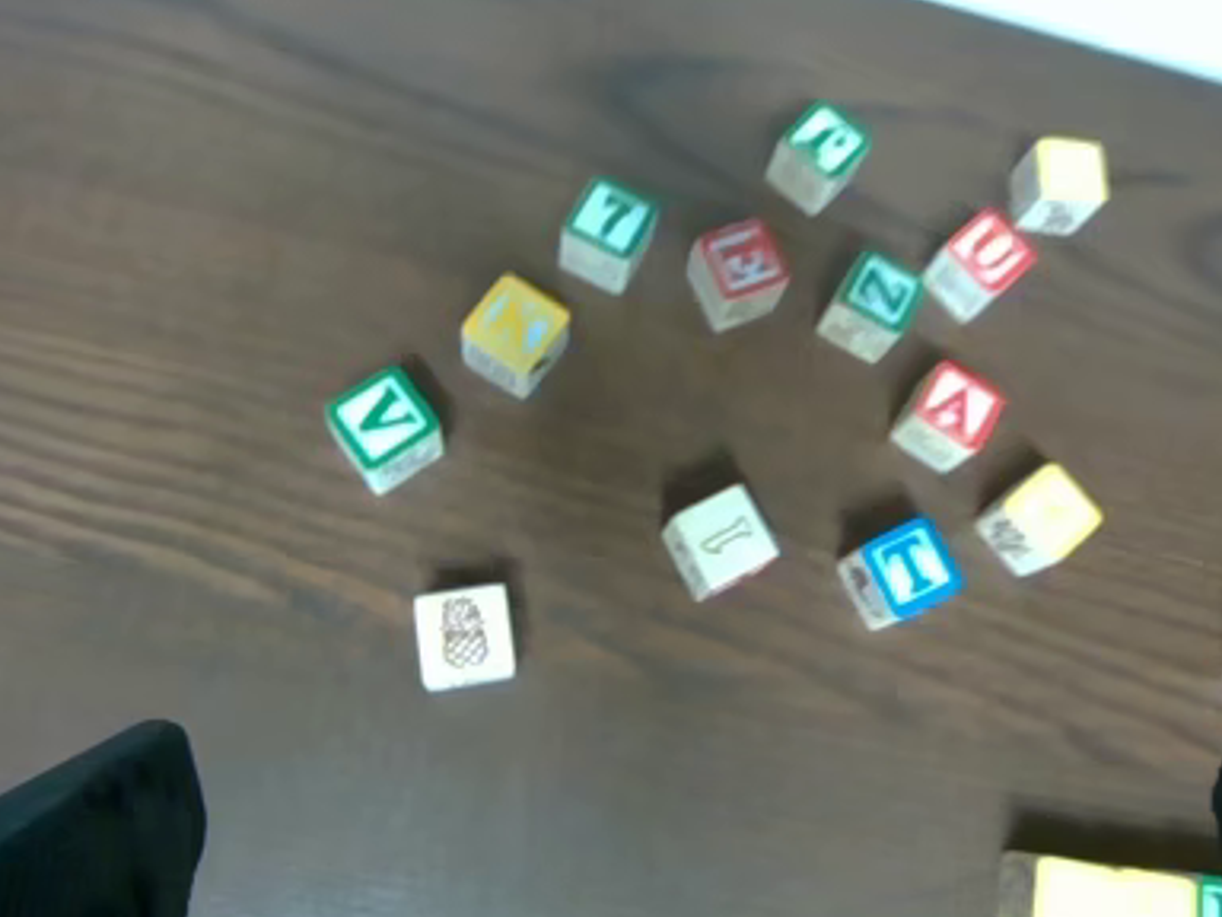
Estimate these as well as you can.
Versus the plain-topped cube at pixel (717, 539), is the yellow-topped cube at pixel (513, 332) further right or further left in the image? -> Left.
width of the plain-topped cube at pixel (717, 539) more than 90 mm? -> No.
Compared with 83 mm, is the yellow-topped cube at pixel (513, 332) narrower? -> Yes.
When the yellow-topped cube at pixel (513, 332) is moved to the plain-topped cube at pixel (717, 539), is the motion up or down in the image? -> Down.
